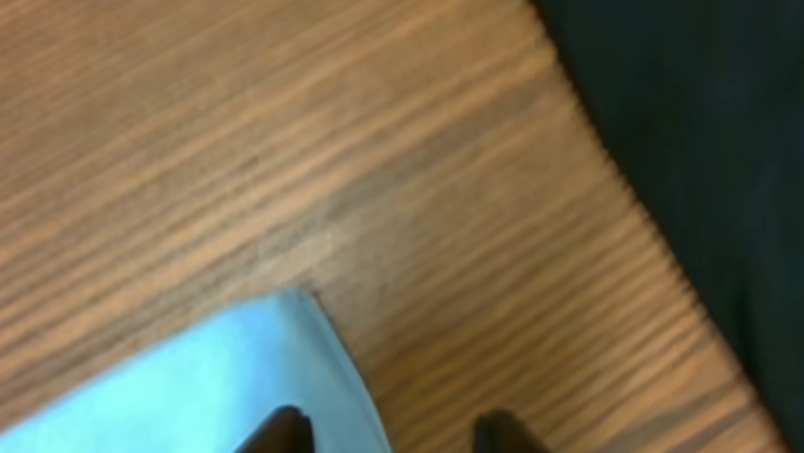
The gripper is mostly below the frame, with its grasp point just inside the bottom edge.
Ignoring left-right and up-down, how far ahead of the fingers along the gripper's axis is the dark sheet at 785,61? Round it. 10 centimeters.
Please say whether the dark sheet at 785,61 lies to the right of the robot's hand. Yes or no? Yes.
